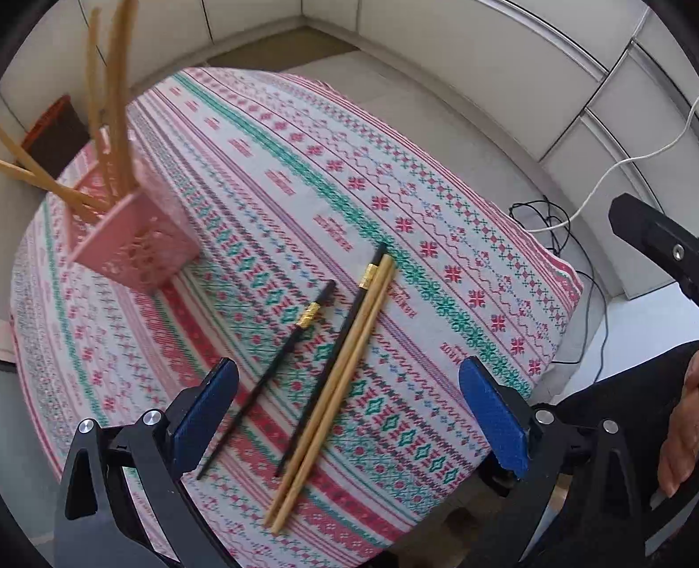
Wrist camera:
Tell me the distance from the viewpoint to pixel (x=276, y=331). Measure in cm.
It's roughly 19 centimetres from the lens.
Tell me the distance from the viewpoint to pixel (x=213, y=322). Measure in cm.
It's roughly 19 centimetres from the lens.
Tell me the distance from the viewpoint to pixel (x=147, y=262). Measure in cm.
It's roughly 16 centimetres from the lens.
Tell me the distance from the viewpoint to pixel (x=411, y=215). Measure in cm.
It's roughly 22 centimetres from the lens.
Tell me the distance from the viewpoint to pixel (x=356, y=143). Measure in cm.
It's roughly 25 centimetres from the lens.
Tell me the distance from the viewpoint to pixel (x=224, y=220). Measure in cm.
It's roughly 22 centimetres from the lens.
